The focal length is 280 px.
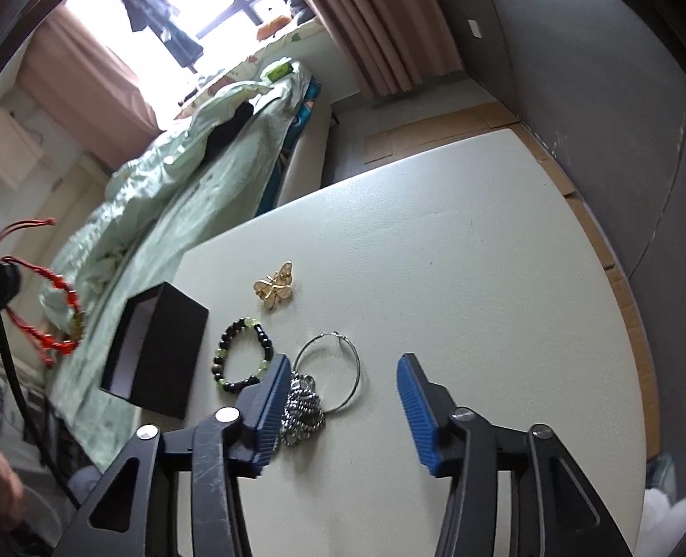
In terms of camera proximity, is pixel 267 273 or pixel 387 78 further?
pixel 387 78

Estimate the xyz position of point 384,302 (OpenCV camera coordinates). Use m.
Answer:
(0.025, 0.014, 0.171)

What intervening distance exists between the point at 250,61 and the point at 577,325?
1.833 metres

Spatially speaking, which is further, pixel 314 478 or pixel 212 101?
pixel 212 101

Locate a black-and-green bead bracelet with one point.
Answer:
(244, 357)

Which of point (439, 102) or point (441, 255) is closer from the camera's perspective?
point (441, 255)

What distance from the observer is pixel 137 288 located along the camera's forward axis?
0.428 meters

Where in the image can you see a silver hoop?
(335, 333)

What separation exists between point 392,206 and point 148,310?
0.951ft

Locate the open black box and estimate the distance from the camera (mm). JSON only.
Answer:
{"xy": [155, 346], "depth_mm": 194}

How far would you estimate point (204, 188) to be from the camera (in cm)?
53.0

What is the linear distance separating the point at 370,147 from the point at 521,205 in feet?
3.716

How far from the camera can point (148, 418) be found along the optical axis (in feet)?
0.721

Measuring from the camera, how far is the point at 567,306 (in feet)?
0.357

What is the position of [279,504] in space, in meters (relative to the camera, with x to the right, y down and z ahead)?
(-0.038, 0.134, 0.123)

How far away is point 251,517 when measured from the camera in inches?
4.85

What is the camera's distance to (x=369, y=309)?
0.173 metres

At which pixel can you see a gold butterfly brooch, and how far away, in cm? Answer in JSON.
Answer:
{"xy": [275, 286], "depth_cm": 21.9}

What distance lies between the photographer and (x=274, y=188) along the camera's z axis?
0.698 meters

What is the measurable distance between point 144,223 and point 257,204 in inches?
14.63

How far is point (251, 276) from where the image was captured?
0.833ft
